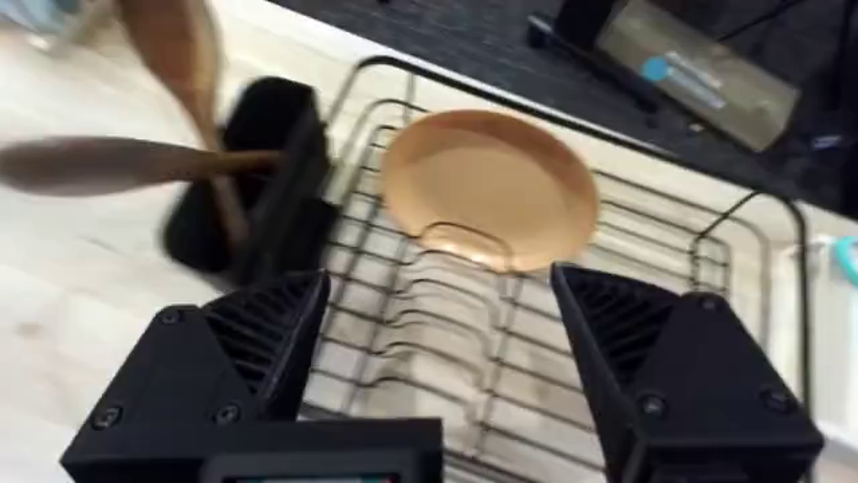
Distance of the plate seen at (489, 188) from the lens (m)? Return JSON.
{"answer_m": 0.411}
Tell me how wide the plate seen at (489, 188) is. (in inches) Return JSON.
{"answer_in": 6.8}
